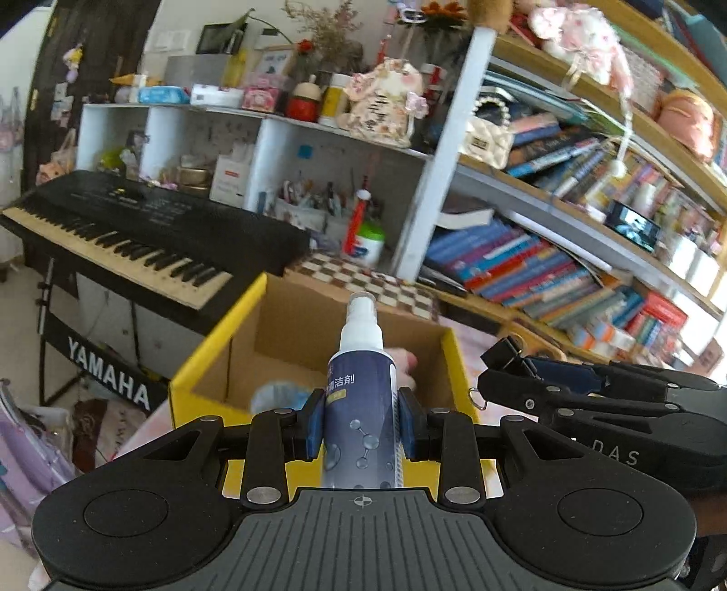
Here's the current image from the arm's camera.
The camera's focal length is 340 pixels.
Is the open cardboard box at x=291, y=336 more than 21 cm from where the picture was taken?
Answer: yes
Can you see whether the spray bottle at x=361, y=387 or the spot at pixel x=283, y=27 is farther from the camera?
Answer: the spot at pixel x=283, y=27
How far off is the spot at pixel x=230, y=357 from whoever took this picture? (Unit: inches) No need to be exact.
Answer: around 13 in
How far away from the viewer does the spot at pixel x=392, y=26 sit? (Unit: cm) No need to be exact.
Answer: around 63 cm
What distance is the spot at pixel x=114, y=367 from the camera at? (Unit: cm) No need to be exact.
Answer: around 75 cm
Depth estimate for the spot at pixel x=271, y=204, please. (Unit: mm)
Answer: around 839 mm
